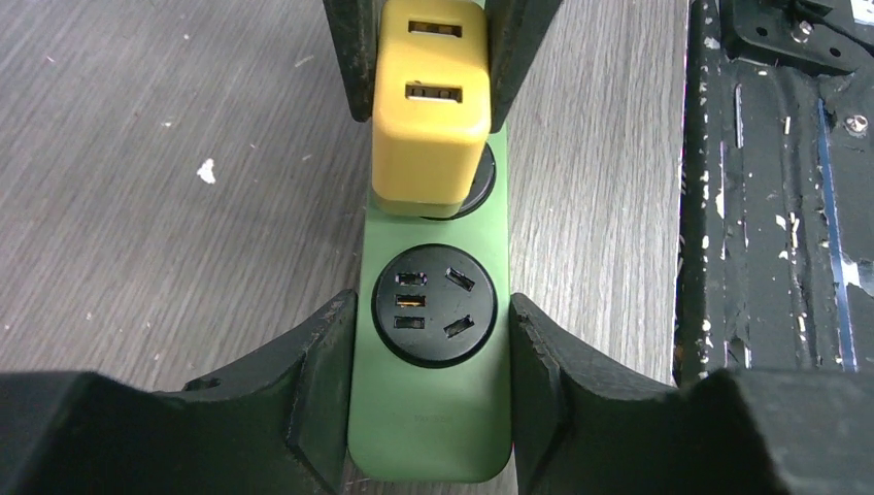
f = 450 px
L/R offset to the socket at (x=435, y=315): right by 0.2 centimetres
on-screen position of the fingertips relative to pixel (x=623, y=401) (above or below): above
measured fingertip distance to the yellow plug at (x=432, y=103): 7.3 centimetres
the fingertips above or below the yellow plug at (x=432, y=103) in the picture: below
